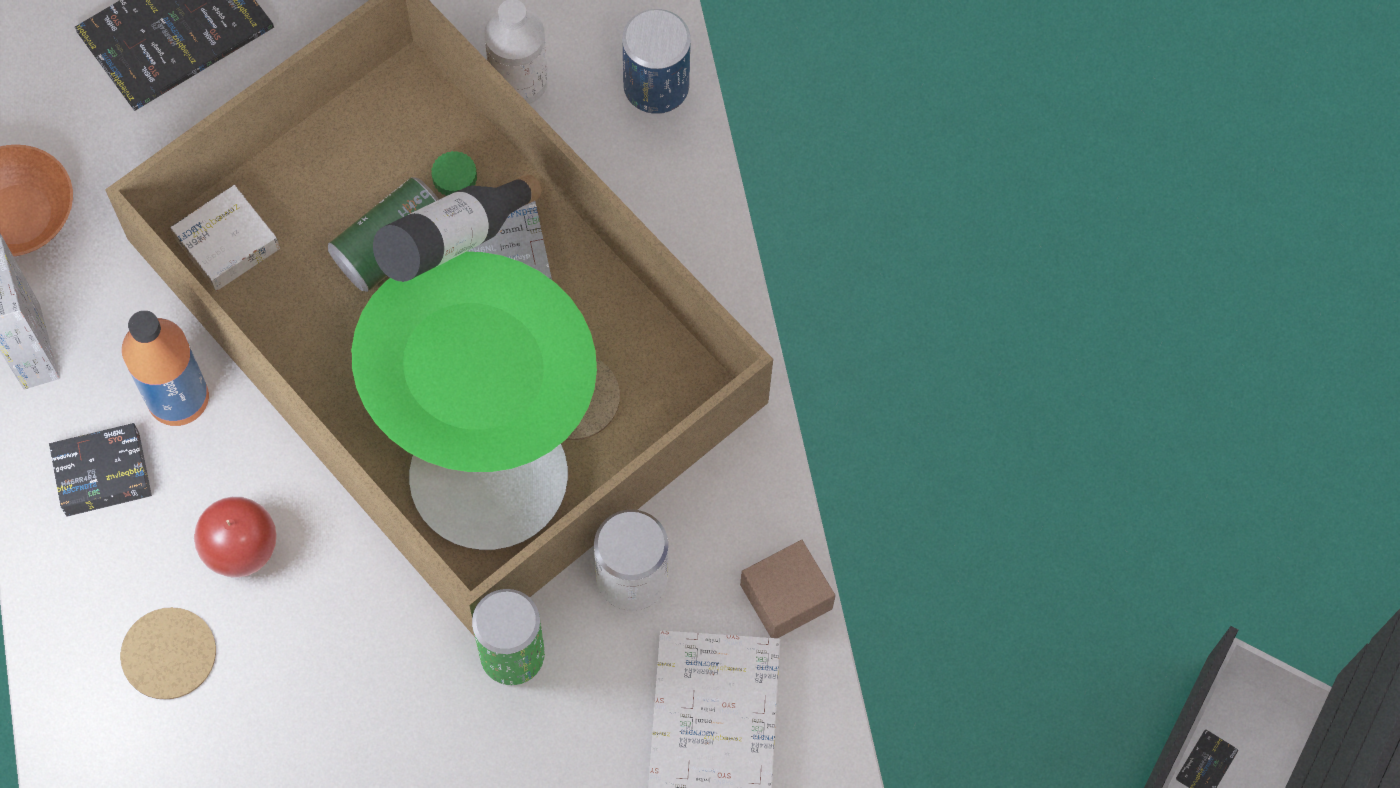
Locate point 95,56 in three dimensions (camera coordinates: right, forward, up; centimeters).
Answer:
(-67.9, 277.1, 37.9)

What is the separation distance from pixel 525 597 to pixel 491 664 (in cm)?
8.4

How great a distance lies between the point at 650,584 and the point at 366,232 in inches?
19.44

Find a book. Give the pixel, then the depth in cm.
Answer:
[167,40], 277.0 cm

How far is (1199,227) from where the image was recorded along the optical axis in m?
3.76

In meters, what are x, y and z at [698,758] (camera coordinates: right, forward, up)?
(-0.002, 2.464, -0.364)

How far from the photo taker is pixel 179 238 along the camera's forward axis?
8.704 feet

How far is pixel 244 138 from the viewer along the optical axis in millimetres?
2680

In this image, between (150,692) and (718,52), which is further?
(718,52)

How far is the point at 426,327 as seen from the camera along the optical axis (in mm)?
2543

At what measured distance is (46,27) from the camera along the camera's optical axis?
9.138 ft

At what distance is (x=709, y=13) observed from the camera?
3.88 metres

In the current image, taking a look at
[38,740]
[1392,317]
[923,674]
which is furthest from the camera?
[1392,317]

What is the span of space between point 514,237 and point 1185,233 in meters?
1.43

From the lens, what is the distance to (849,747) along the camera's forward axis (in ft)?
8.16

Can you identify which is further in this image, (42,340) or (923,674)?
(923,674)

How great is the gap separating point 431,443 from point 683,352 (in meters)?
0.32

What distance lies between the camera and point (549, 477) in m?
2.58
